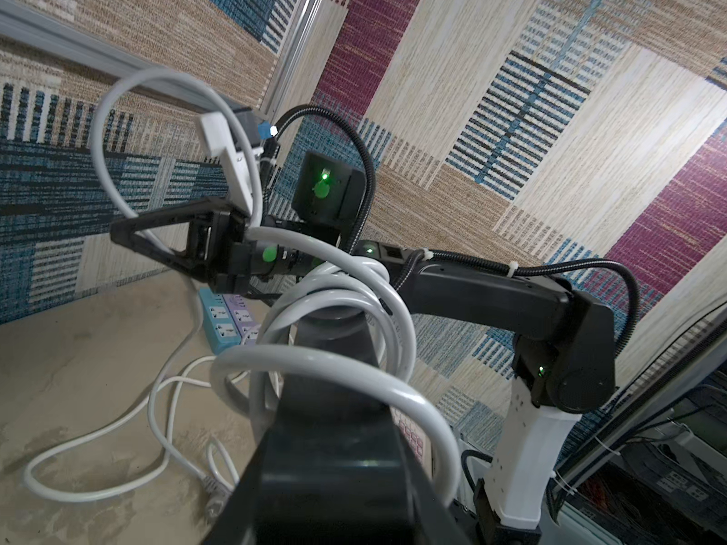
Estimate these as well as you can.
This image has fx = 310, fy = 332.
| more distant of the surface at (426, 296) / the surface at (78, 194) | surface at (78, 194) |
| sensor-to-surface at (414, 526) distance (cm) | 6.4 |
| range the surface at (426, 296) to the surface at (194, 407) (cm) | 39.1 |
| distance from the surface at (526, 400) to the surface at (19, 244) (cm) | 70.1 |
